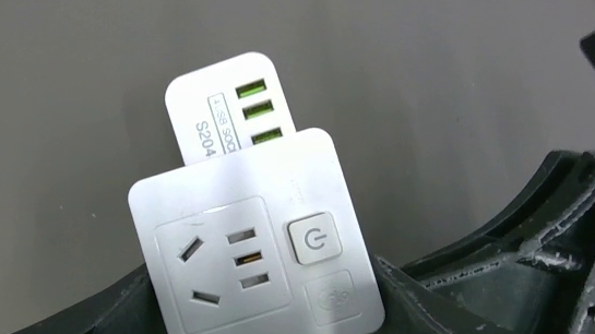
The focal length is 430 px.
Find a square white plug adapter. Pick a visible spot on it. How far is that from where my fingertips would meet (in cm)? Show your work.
Where the fingertips would meet: pixel (268, 266), depth ≈ 14.9 cm
Square white plug adapter: pixel (256, 254), depth ≈ 11.8 cm
Forward = object depth − fingertip depth = 11.8 − 14.9 = -3.1 cm
Right of the fingertips ≈ -0.4 cm
Down from the fingertips ≈ -0.7 cm
Total distance = √(forward² + right² + down²) = √((-3.1)² + (-0.4)² + (-0.7)²) = 3.2 cm
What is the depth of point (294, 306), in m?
0.116
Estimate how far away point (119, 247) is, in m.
0.200
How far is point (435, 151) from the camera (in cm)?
27.4
